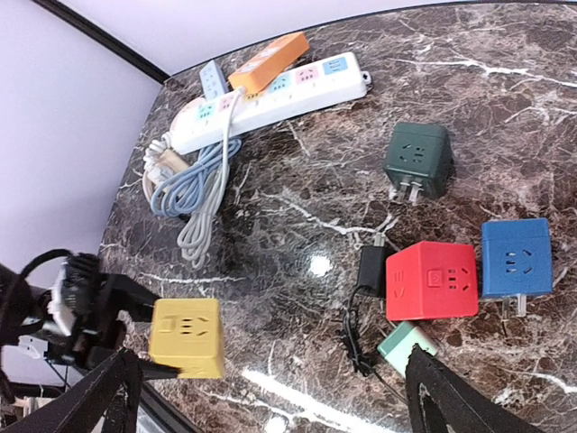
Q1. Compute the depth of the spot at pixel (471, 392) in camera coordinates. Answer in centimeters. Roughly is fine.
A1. 6 centimeters

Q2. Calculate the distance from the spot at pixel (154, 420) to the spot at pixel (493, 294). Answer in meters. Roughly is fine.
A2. 0.53 meters

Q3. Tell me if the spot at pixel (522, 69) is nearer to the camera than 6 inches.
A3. no

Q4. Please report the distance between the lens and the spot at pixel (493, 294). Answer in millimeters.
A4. 192 millimeters

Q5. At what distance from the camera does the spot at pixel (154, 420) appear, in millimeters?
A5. 424 millimeters

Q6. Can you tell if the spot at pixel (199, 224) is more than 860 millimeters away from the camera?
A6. no

